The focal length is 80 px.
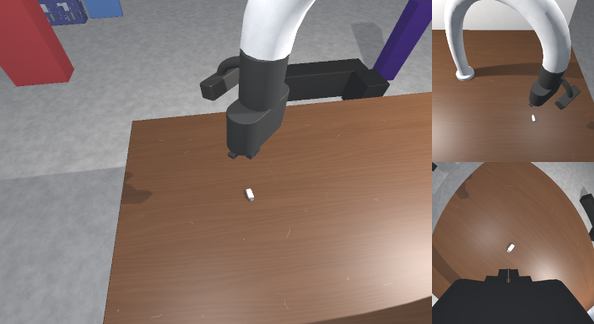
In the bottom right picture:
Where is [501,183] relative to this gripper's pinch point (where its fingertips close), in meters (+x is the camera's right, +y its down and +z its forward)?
(-0.026, -0.225, 0.093)

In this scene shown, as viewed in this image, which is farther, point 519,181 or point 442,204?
point 442,204

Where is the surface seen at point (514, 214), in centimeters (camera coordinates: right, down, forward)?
(0.6, -8.3, 22.8)

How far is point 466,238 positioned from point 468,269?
118 millimetres

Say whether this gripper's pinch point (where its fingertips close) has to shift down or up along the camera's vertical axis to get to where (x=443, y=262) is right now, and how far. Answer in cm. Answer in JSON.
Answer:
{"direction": "down", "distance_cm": 4.1}

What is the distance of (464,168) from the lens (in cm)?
63.4

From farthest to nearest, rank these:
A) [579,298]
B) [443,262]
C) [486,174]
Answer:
[579,298] → [443,262] → [486,174]

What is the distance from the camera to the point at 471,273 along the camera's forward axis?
0.862ft

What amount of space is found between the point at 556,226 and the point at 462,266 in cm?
36.0

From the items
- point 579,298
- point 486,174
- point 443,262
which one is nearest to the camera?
point 486,174

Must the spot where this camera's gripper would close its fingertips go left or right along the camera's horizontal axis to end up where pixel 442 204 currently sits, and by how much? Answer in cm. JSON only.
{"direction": "left", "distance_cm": 95.0}

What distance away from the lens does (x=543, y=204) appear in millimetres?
225

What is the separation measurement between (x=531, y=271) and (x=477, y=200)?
296 millimetres

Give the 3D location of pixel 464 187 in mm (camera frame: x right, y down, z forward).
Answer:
(-159, -190, 195)

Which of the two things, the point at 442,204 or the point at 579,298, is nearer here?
the point at 579,298

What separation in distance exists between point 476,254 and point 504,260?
94mm

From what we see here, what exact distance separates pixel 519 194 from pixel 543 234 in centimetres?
14.4

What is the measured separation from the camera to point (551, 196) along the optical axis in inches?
8.64

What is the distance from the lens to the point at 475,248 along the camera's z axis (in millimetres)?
243

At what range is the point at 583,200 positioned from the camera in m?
0.741

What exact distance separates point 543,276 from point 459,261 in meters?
0.322

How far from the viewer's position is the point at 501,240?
243 mm

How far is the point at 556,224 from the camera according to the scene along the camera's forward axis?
241 millimetres

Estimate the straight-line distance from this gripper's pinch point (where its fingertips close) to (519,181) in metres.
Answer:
0.254

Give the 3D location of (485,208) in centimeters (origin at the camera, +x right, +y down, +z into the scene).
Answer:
(-8.0, -10.3, 21.9)

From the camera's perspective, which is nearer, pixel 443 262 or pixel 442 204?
pixel 443 262

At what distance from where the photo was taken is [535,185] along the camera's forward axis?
21.0 cm
